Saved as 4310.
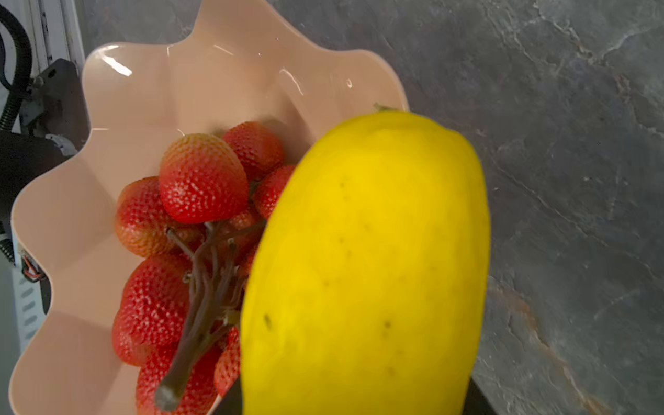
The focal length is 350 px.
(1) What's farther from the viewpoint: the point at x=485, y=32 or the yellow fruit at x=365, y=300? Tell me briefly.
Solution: Farther: the point at x=485, y=32
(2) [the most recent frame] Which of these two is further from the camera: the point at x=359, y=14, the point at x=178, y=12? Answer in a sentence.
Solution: The point at x=178, y=12 is further.
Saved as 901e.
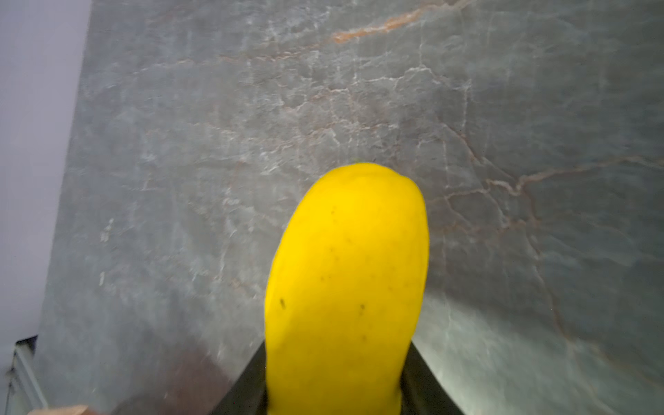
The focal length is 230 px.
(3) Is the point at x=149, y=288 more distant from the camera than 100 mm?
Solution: yes
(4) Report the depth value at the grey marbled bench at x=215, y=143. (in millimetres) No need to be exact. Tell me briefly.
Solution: Around 201 mm.
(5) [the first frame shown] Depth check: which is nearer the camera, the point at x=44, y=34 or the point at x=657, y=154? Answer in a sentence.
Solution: The closer one is the point at x=657, y=154.
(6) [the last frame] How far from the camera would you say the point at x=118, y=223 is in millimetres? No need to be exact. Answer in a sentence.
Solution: I'd say 271 mm.
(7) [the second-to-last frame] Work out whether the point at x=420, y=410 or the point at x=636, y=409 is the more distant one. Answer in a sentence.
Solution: That would be the point at x=636, y=409.
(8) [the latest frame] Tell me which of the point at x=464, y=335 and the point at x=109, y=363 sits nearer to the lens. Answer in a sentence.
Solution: That would be the point at x=464, y=335.
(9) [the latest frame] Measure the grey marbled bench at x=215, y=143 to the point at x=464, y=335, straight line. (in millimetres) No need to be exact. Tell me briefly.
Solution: 218 mm or so.
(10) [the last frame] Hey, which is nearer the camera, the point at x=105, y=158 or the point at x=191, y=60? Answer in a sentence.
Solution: The closer one is the point at x=191, y=60.
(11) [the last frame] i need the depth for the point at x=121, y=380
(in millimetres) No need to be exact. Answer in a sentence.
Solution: The depth is 256 mm.
